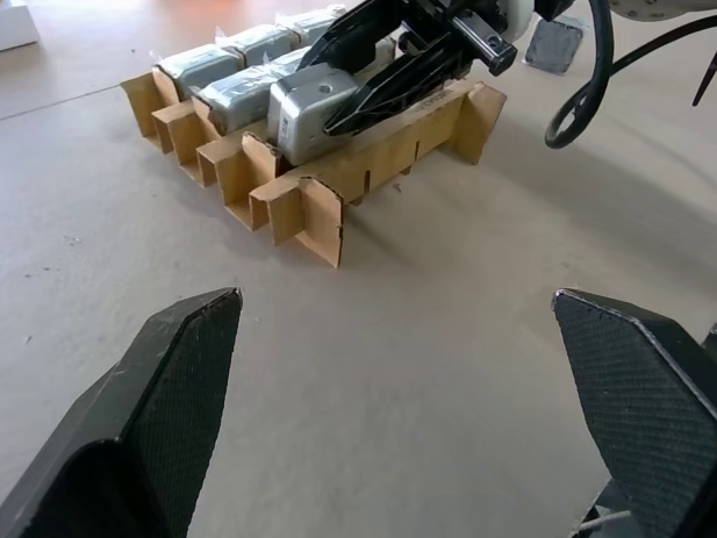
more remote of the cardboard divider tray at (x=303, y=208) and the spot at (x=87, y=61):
spot at (x=87, y=61)
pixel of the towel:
No towel in this image.
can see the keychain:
Nope.
